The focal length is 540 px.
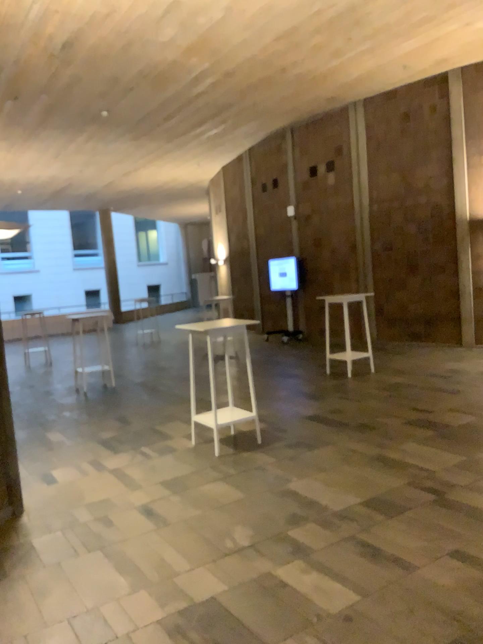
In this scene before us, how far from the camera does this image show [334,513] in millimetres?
3514

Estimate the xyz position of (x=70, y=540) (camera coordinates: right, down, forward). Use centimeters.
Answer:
(-109, 144, 346)

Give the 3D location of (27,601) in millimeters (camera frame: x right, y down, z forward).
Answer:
(-1115, 1501, 2840)

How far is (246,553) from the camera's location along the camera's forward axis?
123 inches

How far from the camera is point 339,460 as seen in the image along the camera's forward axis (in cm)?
445

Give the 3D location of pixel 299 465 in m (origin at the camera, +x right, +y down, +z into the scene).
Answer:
(0.48, 1.22, 4.41)

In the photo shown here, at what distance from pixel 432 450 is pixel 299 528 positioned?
1.71 meters

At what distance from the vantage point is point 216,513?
3664mm

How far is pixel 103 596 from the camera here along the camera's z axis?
2.83m

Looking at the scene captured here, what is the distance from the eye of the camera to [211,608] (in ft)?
8.62

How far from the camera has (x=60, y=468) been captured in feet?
15.8

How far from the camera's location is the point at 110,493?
4168mm

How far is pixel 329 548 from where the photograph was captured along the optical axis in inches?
122

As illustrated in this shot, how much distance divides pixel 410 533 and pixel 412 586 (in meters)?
0.54
